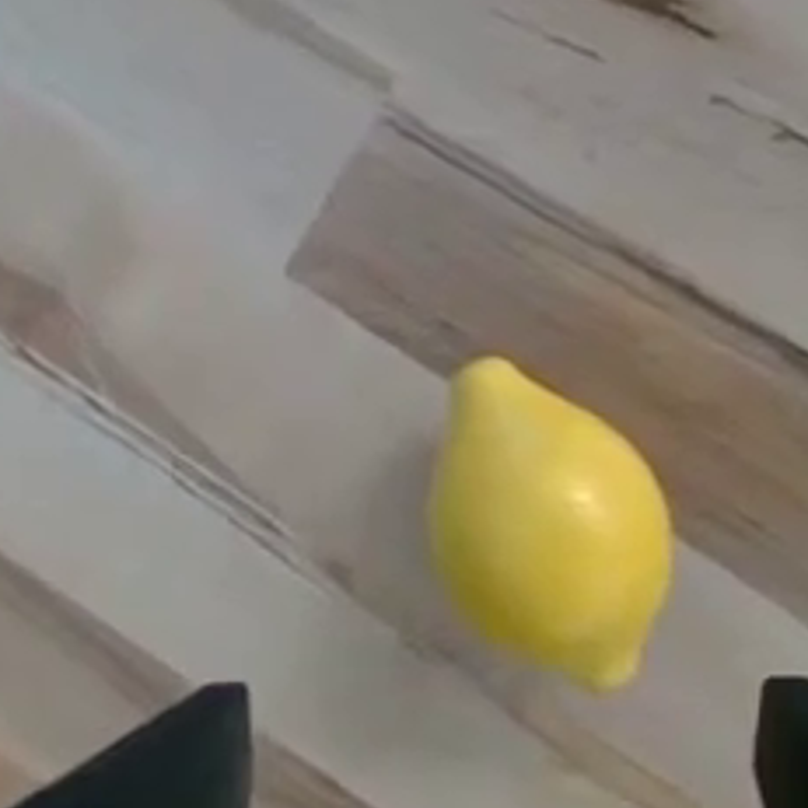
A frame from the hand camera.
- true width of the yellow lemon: 0.05 m
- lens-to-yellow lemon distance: 0.20 m
